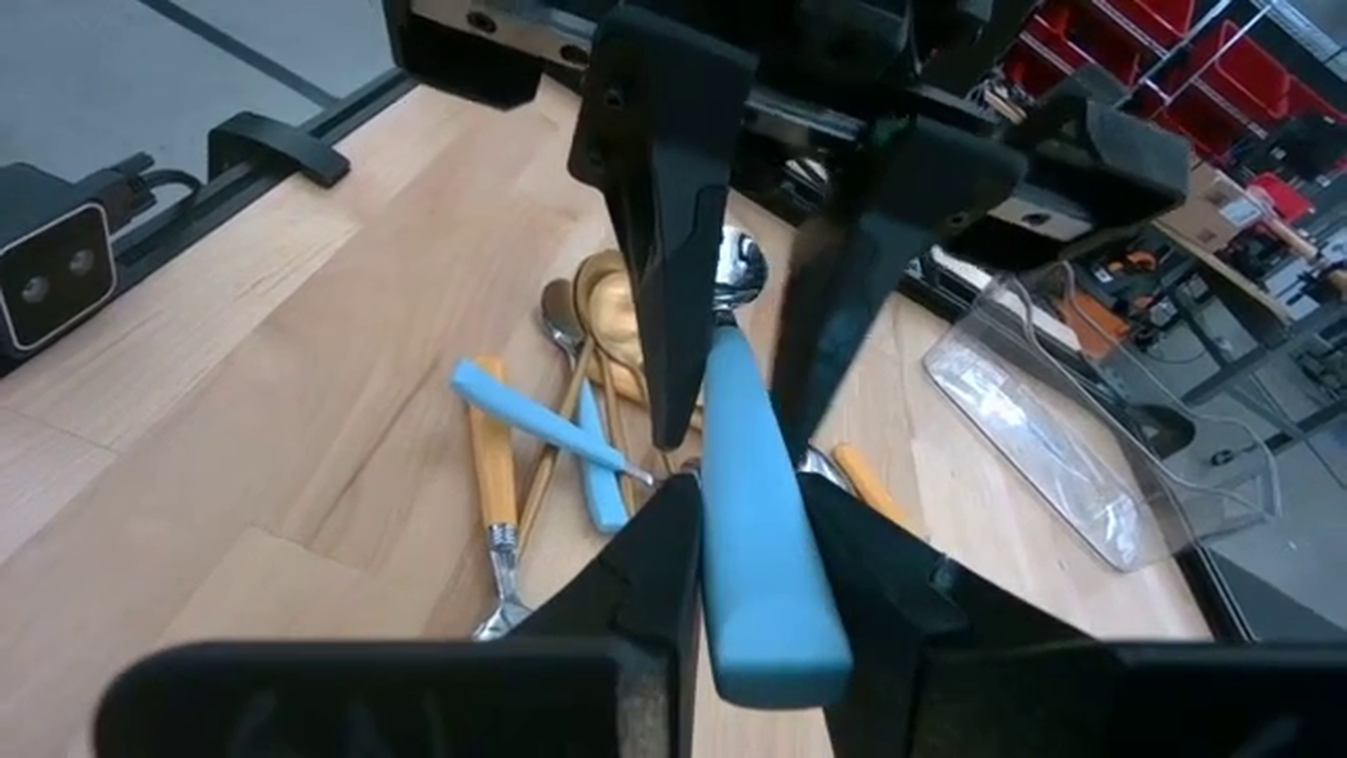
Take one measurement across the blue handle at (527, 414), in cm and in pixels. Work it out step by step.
Real span ≈ 8.8 cm
Edge pixels: (453, 371), (620, 469)
Apparent span = √((620 − 453)² + (469 − 371)²) = 194 px
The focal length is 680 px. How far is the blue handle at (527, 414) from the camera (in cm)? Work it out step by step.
Depth = focal length × real span ÷ apparent span = 680 × 8.8 ÷ 194 = 30.8 cm
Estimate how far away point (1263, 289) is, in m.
3.02
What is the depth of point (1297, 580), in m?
3.04
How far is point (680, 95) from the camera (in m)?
0.13
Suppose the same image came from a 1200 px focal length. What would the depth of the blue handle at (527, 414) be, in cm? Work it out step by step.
Depth = focal length × real span ÷ apparent span = 1200 × 8.8 ÷ 194 = 54.4 cm
